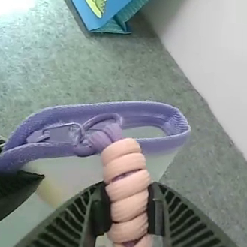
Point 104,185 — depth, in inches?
~4.6 in

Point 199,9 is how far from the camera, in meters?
~0.541 m

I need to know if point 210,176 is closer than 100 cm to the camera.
yes

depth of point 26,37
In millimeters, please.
~498 mm

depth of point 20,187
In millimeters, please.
~166 mm

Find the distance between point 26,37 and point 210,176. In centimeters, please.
~32.8 cm

